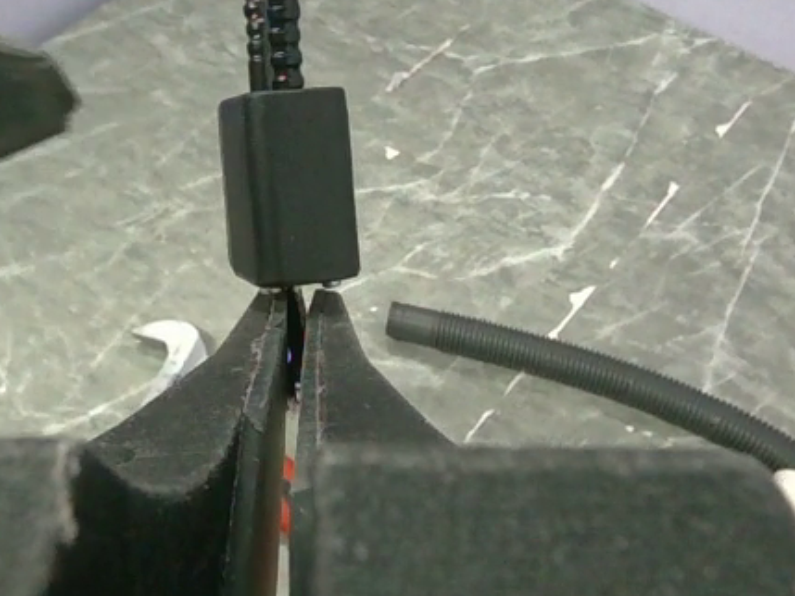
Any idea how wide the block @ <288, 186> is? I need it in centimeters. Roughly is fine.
It measures about 2 centimeters.

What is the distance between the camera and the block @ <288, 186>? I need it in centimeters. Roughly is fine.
I'd estimate 13 centimeters.

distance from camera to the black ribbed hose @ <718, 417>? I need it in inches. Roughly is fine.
I'd say 18 inches.

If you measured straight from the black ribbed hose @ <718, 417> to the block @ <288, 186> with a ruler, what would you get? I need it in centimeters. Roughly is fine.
Best guess: 42 centimeters.

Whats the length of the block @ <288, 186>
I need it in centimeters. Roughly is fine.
It measures roughly 3 centimeters.

